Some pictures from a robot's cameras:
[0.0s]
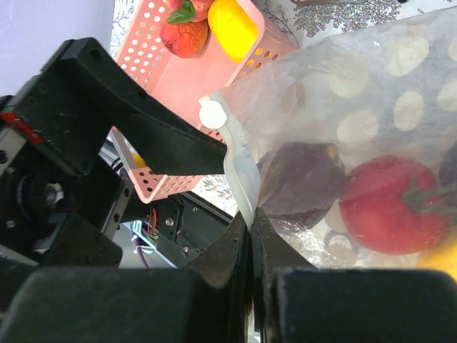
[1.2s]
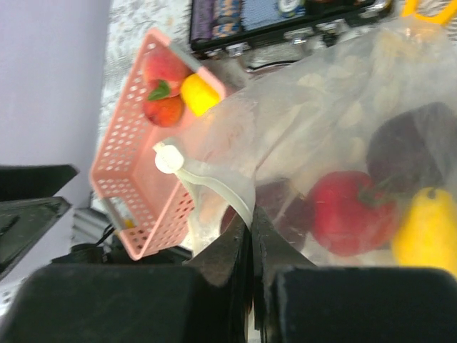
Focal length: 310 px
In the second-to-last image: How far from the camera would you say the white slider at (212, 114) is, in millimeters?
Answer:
178
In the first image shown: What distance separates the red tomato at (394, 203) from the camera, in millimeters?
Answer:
231
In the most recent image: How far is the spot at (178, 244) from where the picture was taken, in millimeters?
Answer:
525
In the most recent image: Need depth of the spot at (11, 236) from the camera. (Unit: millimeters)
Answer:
252
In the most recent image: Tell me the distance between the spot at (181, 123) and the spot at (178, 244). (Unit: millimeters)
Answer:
205
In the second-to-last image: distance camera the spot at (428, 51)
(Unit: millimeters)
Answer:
252
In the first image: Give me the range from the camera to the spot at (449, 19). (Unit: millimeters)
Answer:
244
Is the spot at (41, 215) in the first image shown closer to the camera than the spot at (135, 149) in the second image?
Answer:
Yes
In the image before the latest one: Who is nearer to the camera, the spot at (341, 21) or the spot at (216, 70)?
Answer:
spot at (341, 21)
